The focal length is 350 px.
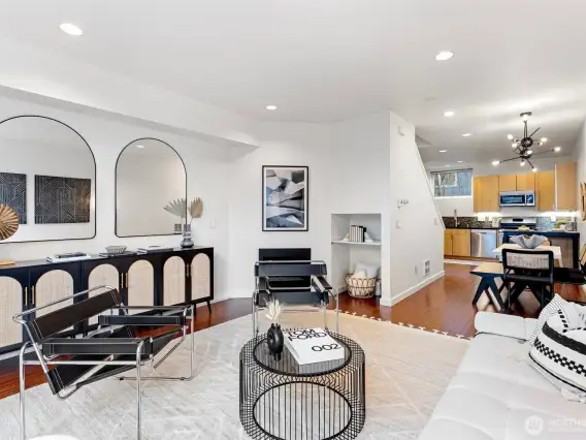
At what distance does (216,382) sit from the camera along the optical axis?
8.48 feet

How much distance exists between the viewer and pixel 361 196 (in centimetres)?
506

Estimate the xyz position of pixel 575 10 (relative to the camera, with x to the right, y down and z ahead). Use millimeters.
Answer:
(1935, -1433, 2420)

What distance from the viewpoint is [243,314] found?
4.41 m

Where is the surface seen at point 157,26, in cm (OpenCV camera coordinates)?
(-99, -142, 255)

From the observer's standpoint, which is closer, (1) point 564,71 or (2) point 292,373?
(2) point 292,373

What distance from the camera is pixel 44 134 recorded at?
3.37 metres

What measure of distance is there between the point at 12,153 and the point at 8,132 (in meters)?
0.19

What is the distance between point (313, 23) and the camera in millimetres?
2517

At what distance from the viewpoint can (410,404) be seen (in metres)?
2.28

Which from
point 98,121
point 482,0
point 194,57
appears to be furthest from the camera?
point 98,121

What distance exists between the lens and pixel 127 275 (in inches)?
143

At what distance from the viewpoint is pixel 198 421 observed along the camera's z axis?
6.88ft

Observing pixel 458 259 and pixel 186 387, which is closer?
pixel 186 387

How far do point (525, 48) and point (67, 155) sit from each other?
4360 millimetres

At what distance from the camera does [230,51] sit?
9.65ft

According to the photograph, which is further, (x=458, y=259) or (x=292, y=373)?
(x=458, y=259)

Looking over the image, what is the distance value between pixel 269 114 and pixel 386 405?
3748 millimetres

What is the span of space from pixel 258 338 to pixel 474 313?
3.21 meters

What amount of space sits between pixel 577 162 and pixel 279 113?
232 inches

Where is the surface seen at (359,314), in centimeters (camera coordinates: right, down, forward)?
(83, 117, 436)

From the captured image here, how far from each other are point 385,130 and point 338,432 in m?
3.84

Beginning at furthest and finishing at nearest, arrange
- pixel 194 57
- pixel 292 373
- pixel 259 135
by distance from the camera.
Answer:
pixel 259 135
pixel 194 57
pixel 292 373
